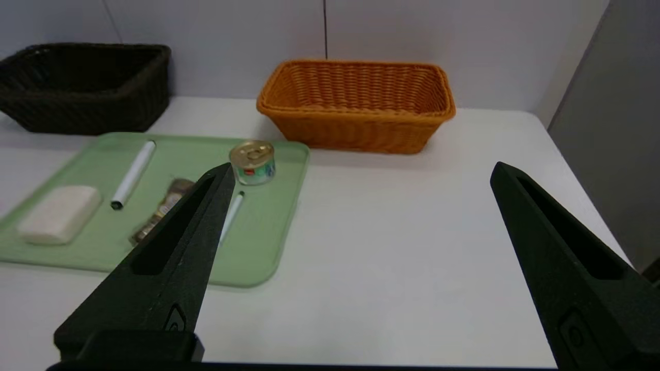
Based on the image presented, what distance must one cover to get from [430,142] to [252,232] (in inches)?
12.75

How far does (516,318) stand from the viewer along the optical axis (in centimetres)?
33.2

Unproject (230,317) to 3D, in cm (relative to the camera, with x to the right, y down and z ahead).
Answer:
(-10.4, 13.2, 33.9)

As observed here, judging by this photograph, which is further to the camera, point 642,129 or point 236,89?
point 642,129

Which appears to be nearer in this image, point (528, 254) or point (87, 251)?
point (528, 254)

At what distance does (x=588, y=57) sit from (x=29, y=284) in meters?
0.963

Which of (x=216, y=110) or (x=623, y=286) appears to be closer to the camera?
(x=623, y=286)

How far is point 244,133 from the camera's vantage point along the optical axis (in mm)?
586

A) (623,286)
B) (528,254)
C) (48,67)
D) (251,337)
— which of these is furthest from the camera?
(48,67)

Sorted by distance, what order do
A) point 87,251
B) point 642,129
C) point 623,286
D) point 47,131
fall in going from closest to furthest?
1. point 623,286
2. point 87,251
3. point 47,131
4. point 642,129

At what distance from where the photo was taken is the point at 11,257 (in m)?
0.394

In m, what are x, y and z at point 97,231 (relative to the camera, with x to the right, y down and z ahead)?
(-0.299, 0.055, 0.422)

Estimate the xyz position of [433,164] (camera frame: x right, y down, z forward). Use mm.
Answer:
(155, -35, 512)

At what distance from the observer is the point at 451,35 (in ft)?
1.842

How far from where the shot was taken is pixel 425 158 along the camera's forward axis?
0.523m

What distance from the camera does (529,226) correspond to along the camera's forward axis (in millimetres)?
93

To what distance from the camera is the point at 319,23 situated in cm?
57.8

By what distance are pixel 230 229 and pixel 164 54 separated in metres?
0.395

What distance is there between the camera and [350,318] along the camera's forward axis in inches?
13.23

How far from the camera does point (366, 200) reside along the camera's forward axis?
0.457 m

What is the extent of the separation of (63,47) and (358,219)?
68.0 centimetres

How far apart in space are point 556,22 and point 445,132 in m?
0.238

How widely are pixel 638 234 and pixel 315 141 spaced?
38.55 inches
